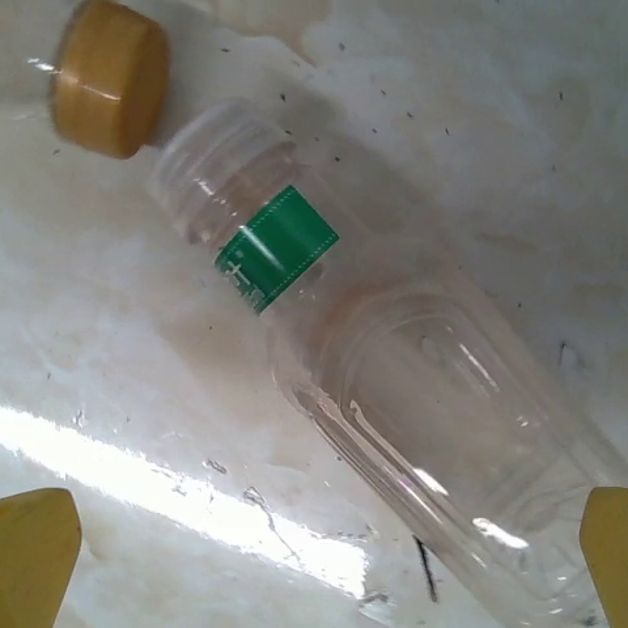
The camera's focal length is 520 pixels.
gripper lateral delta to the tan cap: left by 5.7 cm
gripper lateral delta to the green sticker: left by 1.3 cm
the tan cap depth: 13.2 cm
